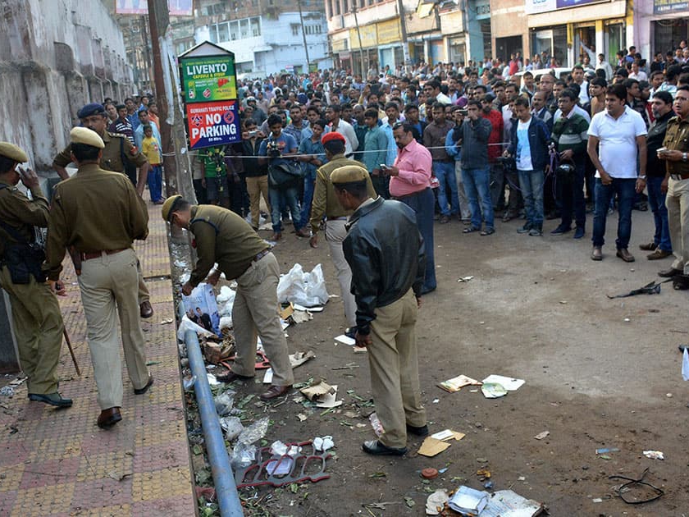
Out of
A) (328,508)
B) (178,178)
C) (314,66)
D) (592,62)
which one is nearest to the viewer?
(328,508)

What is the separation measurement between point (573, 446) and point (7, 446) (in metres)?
3.77

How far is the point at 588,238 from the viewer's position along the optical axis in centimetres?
1005

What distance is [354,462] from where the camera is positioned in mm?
5047

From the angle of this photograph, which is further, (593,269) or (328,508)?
(593,269)

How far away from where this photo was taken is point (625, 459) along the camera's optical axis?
462cm

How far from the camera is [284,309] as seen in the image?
8.33m

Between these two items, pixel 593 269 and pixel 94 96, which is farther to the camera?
pixel 94 96

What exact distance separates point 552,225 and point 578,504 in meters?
7.27

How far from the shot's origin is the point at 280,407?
6.06 metres

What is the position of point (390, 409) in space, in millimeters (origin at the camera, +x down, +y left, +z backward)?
(1009, -305, -4916)

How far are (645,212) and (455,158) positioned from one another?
296 centimetres

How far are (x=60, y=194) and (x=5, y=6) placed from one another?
254 inches

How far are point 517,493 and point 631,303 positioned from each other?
3686 millimetres

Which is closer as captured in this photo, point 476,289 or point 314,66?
point 476,289

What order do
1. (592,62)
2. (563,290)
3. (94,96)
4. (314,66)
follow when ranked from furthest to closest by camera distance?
(314,66) → (592,62) → (94,96) → (563,290)

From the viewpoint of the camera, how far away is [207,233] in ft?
19.3

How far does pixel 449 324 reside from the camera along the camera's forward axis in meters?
7.50

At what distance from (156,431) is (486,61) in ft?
108

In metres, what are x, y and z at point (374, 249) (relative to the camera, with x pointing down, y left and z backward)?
(-0.06, -0.19, -4.69)

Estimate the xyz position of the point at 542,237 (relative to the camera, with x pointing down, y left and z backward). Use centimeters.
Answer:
(-30, -281, -1036)

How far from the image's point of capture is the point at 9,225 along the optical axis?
16.9ft

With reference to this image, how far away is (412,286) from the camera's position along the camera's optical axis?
5.10 meters
